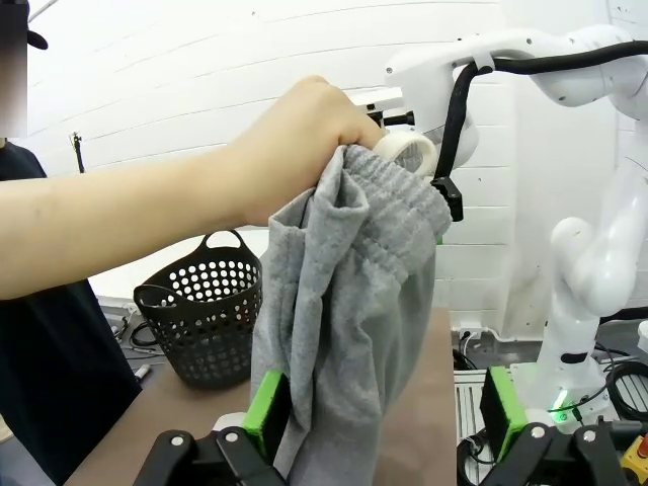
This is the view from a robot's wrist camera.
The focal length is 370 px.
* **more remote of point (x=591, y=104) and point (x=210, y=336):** Point (x=591, y=104).
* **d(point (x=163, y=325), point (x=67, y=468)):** 0.3 metres.
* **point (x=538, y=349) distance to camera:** 1.7 metres.
